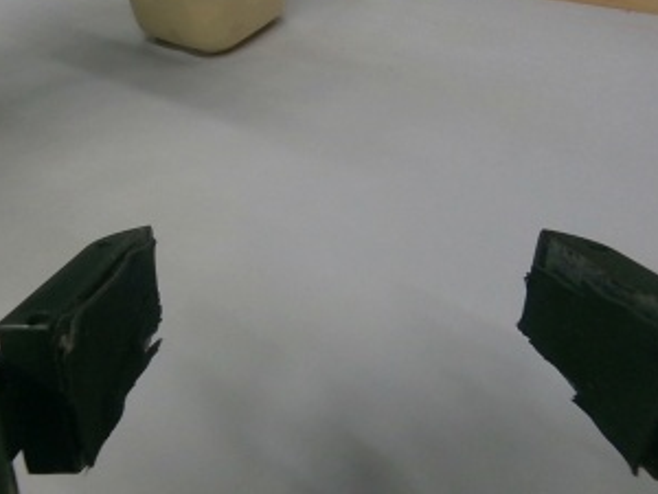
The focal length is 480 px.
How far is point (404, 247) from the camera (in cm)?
18.5
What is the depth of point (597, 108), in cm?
24.0
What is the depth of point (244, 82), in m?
0.281
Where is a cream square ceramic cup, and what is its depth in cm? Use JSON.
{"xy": [202, 5], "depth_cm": 27.5}
